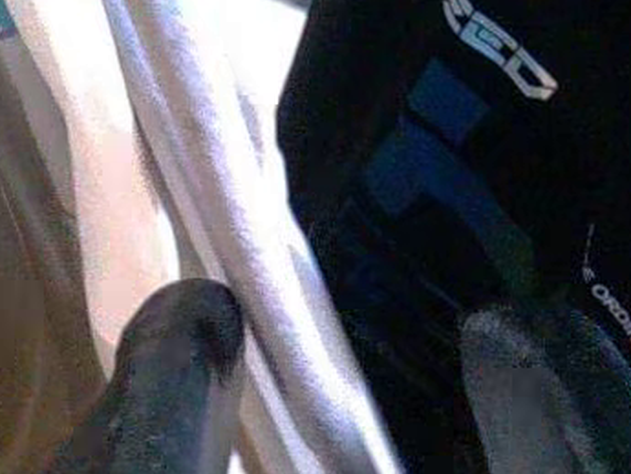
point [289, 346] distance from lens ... 0.102 m
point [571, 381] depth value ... 0.077 m
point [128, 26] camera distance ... 0.093 m
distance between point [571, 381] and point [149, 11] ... 0.064 m
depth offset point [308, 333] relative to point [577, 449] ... 0.032 m
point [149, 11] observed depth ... 0.091 m
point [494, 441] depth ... 0.095 m
